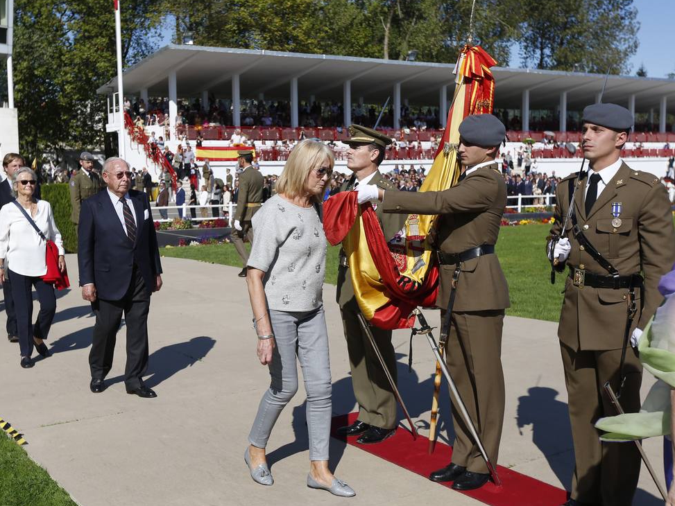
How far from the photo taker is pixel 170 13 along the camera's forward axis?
45332mm

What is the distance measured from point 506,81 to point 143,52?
24.4 m

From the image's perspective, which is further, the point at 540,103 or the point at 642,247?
the point at 540,103

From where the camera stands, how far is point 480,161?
4.42 meters

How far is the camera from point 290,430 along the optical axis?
5.62 metres

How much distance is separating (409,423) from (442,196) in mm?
1726

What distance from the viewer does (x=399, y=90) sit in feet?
151

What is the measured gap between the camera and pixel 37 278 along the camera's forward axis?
763 centimetres

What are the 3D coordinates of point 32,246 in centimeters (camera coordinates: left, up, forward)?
(307, 7, 747)

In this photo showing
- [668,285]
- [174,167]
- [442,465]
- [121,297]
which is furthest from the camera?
[174,167]

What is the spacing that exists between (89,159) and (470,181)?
31.2ft

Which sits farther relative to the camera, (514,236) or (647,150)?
(647,150)

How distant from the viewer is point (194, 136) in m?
32.6

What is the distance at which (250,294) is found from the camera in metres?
4.31

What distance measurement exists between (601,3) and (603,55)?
14.9ft

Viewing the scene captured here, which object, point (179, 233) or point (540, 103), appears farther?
point (540, 103)

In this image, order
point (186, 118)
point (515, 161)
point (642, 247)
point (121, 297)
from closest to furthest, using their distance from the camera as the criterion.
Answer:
1. point (642, 247)
2. point (121, 297)
3. point (186, 118)
4. point (515, 161)

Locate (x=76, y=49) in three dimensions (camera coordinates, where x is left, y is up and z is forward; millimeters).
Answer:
(15190, 11866, 43155)

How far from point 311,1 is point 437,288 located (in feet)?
138

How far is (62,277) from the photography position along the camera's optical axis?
758cm

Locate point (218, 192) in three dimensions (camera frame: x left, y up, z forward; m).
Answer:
(4.35, 2.21, 27.39)

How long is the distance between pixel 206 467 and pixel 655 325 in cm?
322

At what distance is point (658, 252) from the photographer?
385cm
